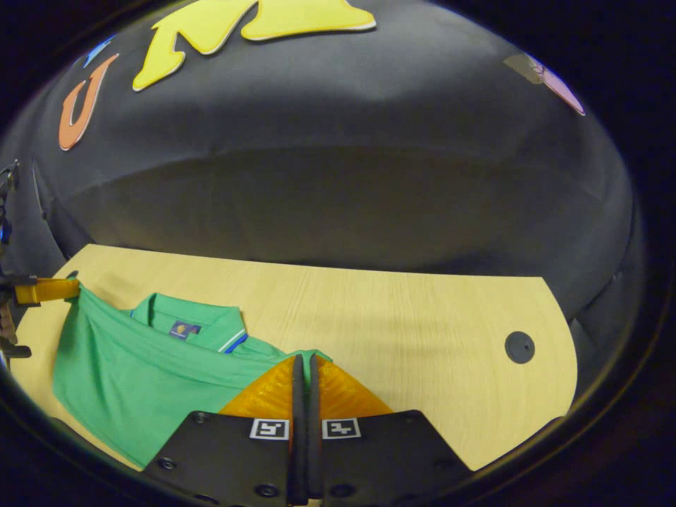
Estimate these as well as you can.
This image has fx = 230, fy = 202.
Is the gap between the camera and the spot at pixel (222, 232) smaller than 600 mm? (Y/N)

Y

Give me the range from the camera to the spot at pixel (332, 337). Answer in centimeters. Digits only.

21.2

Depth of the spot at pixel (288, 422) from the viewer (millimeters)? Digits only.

60

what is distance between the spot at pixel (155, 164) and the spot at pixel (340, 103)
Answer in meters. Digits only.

0.264

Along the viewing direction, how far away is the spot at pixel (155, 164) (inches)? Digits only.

8.6

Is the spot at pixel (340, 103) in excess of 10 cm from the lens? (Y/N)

Y

